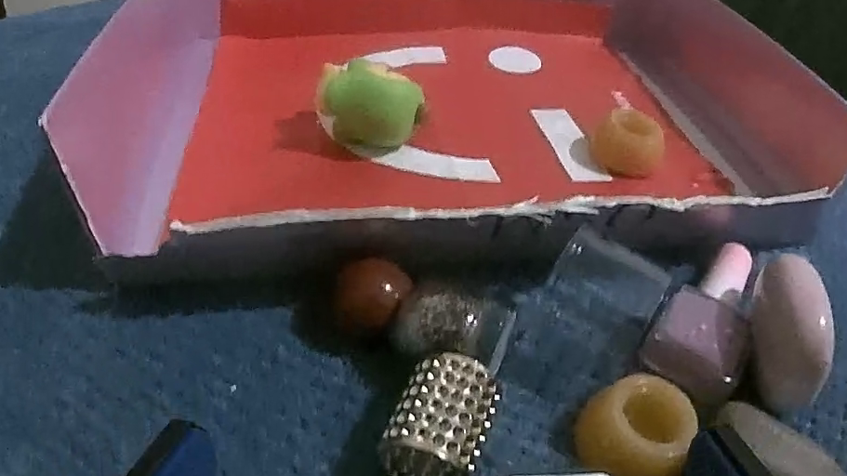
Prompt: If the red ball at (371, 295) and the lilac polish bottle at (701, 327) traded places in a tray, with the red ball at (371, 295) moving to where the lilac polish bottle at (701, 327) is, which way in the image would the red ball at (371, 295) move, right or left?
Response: right

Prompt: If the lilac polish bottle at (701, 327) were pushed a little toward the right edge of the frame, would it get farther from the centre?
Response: yes

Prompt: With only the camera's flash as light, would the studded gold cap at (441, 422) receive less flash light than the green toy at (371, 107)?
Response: no

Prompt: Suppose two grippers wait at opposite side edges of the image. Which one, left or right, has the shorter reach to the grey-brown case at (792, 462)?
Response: right

